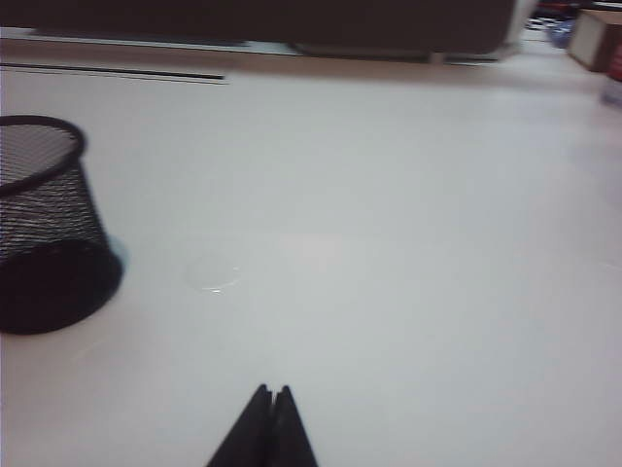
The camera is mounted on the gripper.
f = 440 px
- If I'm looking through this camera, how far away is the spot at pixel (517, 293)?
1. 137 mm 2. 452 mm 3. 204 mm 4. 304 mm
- 4
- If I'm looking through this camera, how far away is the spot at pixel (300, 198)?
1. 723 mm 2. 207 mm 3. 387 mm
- 3
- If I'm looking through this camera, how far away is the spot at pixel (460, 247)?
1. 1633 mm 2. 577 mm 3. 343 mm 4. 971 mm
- 3
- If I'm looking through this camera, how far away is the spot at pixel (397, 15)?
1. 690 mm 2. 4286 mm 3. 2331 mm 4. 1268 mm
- 1
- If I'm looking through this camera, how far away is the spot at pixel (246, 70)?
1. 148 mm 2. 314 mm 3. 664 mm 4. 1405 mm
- 3
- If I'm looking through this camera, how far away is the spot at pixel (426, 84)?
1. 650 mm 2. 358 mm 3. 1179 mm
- 1
